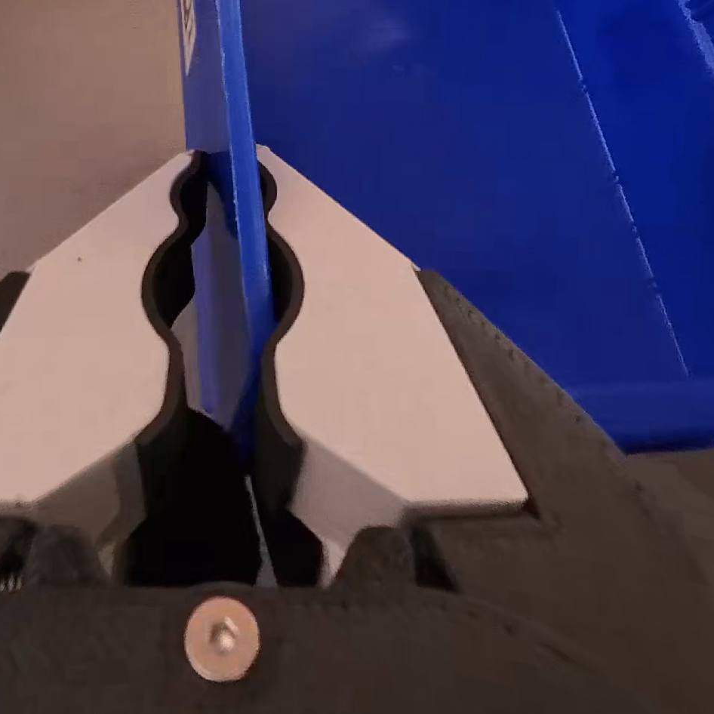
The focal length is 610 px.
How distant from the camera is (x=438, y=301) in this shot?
0.308ft

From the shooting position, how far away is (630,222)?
26.5 cm

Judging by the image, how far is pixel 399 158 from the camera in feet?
0.732

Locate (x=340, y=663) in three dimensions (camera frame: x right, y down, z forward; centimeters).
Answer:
(-0.2, 2.3, 5.5)

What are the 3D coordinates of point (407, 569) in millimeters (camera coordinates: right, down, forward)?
(4, 19, 65)

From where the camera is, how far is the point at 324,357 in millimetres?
83

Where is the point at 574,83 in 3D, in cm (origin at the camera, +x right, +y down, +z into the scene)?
(9.4, -12.2, 27.1)

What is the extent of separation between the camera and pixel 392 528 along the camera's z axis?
0.069 metres

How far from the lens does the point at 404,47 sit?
0.238 m

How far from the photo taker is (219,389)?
12.9 cm

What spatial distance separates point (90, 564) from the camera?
0.059 m

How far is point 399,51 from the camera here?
237 mm
